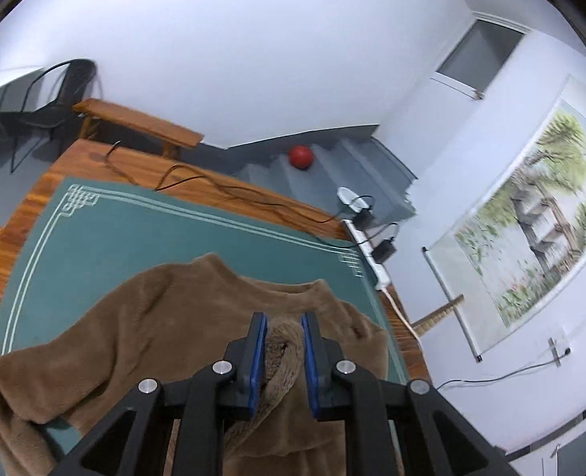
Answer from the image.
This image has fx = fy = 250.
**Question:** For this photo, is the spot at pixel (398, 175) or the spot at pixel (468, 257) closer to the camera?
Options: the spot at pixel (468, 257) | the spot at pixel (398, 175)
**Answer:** the spot at pixel (468, 257)

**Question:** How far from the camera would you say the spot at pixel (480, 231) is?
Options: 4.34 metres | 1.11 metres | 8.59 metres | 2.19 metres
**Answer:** 1.11 metres

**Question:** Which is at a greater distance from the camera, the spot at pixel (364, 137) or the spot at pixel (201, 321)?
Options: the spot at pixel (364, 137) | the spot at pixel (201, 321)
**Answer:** the spot at pixel (364, 137)

